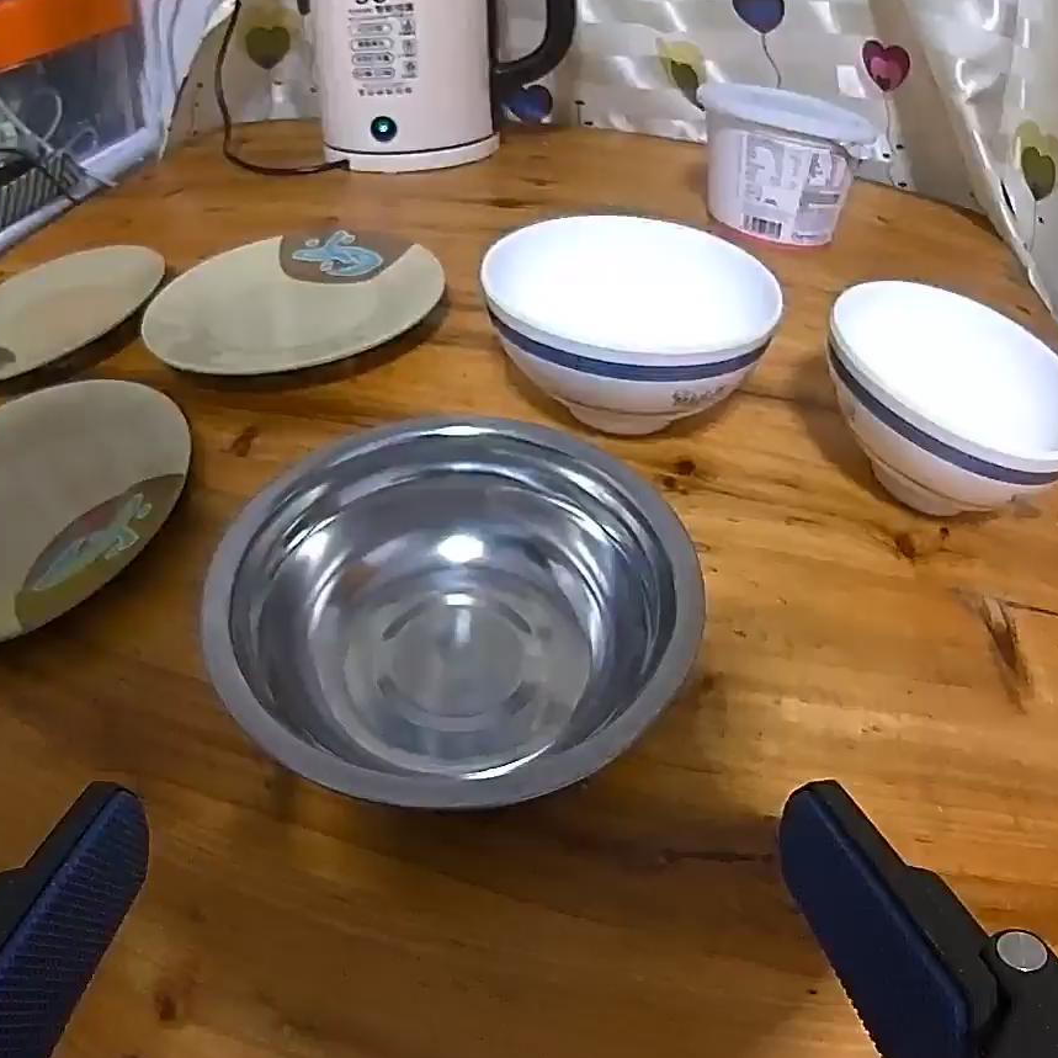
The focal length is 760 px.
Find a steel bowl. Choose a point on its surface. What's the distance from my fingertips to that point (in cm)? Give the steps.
Where the fingertips would meet: pixel (465, 778), depth ≈ 12.9 cm
Steel bowl: pixel (448, 613), depth ≈ 23.4 cm
Ahead = object depth - fingertip depth = 23.4 - 12.9 = 10.5 cm
Right of the fingertips ≈ -0.4 cm
Down from the fingertips ≈ -2.3 cm
Straight-line distance = √(ahead² + right² + down²) = √(10.5² + (-0.4)² + (-2.3)²) = 10.8 cm
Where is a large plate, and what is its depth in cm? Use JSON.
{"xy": [306, 297], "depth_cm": 36.7}
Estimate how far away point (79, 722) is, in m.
0.213
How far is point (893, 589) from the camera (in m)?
0.234
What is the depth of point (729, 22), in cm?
51.4
